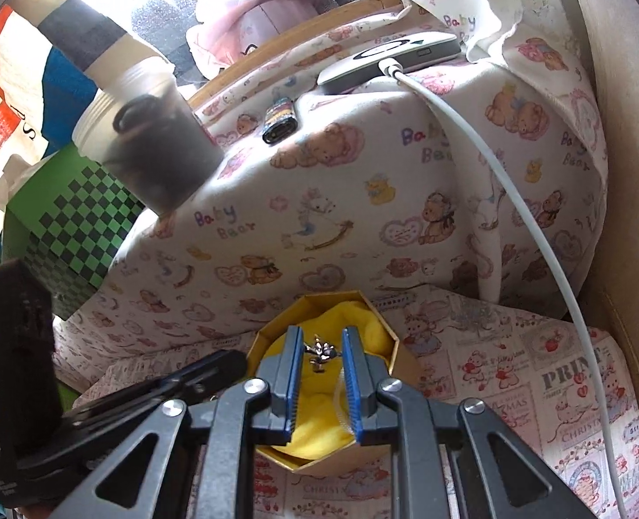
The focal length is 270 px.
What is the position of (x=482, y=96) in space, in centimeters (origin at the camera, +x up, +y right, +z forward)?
(7.9, 7.8, 9.7)

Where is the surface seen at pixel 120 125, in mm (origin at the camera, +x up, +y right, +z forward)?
(89, -131, 127)

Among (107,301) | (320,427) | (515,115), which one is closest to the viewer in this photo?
(515,115)

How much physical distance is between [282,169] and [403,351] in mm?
115

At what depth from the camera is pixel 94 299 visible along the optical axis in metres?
0.239

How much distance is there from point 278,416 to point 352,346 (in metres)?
0.043

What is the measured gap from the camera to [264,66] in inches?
7.45

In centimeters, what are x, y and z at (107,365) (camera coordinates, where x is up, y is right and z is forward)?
(-21.5, -43.8, 40.3)

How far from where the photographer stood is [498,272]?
15.5 centimetres

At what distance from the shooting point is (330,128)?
123mm

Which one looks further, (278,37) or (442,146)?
(278,37)

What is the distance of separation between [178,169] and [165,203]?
0.028 metres

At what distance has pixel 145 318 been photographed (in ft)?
0.865

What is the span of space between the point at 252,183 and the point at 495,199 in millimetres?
136

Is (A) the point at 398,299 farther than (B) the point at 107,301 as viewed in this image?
No

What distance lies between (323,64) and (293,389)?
0.225m

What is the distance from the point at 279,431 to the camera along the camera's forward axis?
0.210ft

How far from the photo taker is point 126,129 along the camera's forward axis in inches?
5.16

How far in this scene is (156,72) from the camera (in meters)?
0.127

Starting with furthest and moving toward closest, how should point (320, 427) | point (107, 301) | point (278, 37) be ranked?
point (107, 301)
point (278, 37)
point (320, 427)

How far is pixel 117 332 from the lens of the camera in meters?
0.294

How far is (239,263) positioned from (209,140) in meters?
0.097

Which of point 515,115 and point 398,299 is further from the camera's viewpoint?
point 398,299
